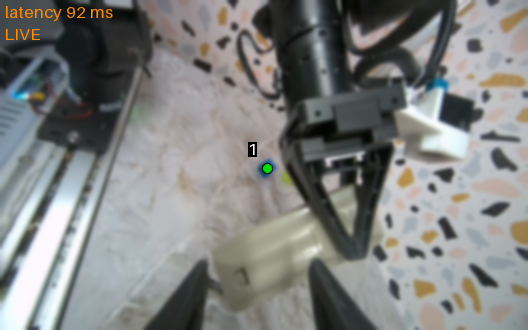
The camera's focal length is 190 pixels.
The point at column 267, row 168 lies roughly 0.355m from the fingertips.
